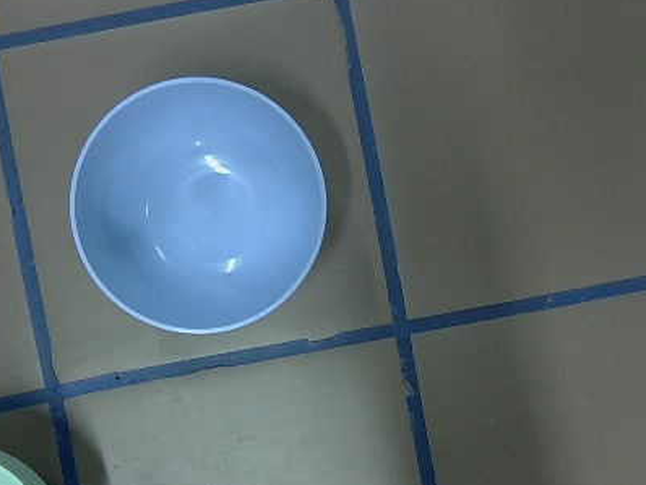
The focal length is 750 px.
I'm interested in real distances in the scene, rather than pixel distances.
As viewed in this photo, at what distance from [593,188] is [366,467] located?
0.244m

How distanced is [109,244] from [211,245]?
0.068 meters

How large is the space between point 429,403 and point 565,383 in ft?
0.306

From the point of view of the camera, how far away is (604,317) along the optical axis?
0.507m

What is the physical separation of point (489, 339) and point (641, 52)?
21.8 centimetres

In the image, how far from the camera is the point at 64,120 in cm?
51.5

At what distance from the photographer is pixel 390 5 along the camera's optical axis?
51.4 centimetres

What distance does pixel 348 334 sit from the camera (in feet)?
1.673

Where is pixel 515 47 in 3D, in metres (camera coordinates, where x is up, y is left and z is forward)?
(0.131, -0.129, 0.513)

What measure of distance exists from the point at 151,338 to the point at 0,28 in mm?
233

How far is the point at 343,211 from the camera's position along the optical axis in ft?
1.678

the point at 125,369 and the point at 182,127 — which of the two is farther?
the point at 125,369

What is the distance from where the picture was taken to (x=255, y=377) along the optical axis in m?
0.510

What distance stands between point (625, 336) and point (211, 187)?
296 millimetres

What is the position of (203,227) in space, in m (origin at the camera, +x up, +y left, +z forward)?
(0.010, 0.079, 0.500)

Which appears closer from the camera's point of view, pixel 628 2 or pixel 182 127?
pixel 182 127

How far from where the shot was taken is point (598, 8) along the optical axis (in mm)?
512

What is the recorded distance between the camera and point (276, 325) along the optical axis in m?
0.510

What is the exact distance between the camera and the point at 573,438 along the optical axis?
0.506 metres

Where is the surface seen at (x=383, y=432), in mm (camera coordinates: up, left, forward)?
(-130, -42, 508)

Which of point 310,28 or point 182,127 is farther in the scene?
point 310,28
